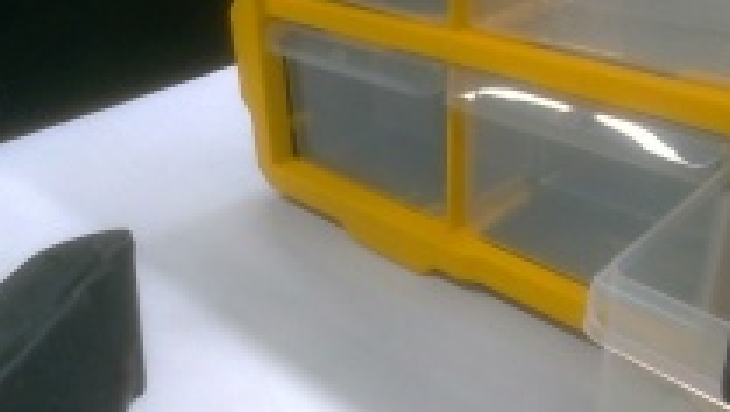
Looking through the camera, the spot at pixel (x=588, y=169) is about 29.5 cm away.
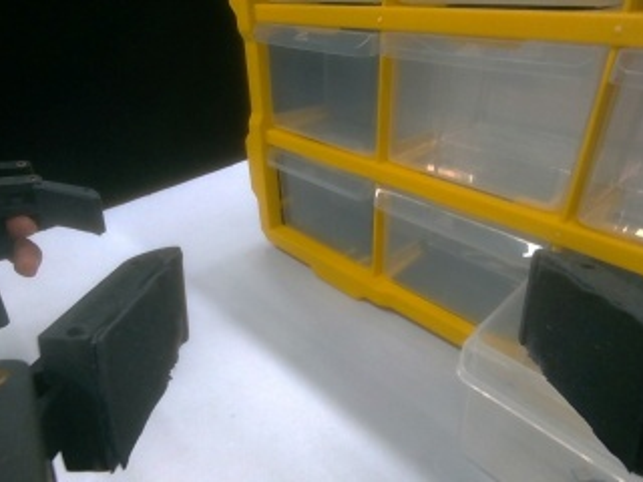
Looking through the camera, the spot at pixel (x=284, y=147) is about 36.2 cm away.
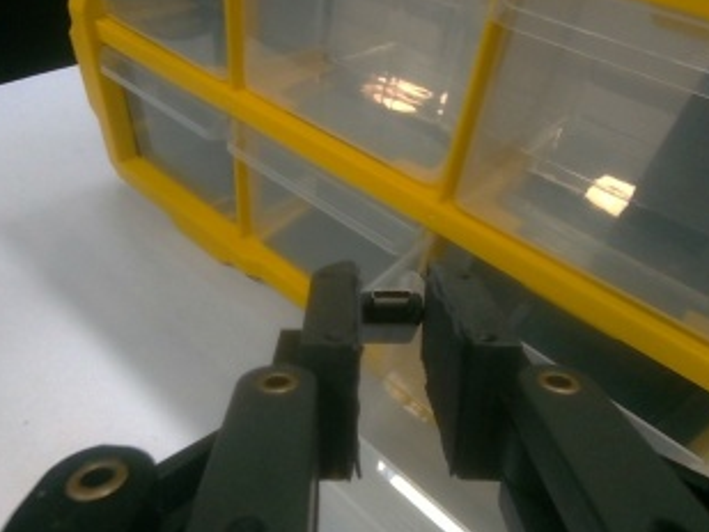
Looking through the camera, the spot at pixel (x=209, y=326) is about 28.7 cm away.
